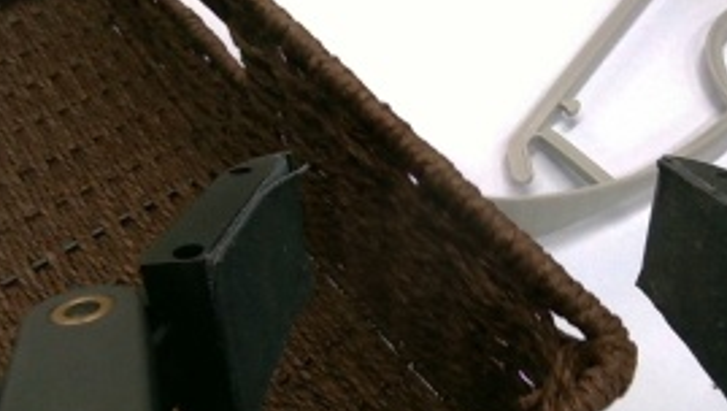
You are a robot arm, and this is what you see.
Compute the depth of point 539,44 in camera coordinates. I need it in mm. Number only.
338
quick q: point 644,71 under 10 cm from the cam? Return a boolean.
false
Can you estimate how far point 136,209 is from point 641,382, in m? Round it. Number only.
0.23
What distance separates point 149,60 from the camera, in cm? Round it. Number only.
33
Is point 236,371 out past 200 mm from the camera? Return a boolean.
false
